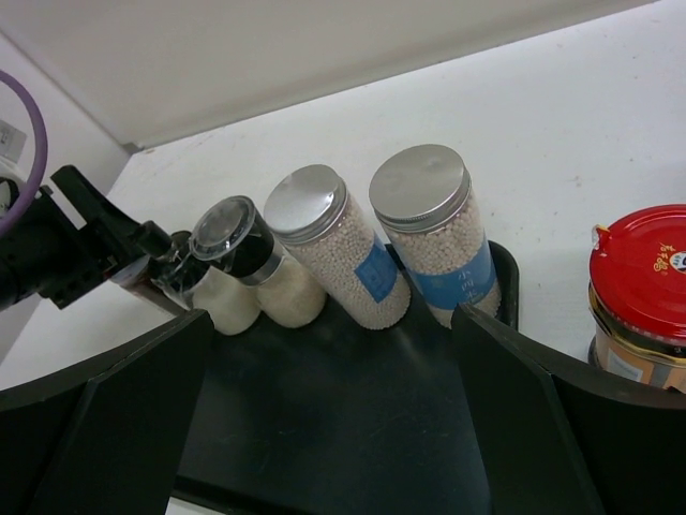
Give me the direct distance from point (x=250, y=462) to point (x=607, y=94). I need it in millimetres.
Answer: The real-world distance between point (x=250, y=462) and point (x=607, y=94) is approximately 478 mm.
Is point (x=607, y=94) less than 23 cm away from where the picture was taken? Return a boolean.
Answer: False
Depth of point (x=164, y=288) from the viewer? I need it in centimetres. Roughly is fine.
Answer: From the viewpoint of this photo, point (x=164, y=288) is 38 cm away.
